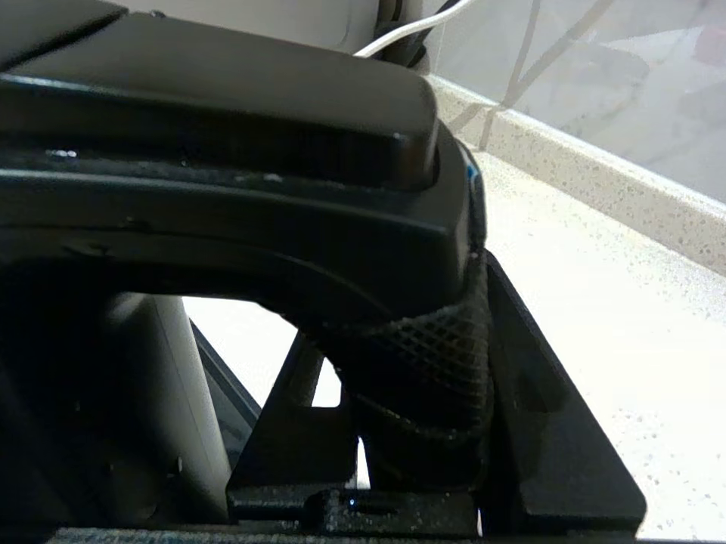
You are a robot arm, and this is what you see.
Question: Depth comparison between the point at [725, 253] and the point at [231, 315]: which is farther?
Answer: The point at [725, 253].

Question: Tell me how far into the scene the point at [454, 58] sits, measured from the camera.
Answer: 52.6cm.

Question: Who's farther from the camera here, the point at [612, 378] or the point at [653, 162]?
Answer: The point at [653, 162].

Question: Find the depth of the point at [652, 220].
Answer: 40.0cm.

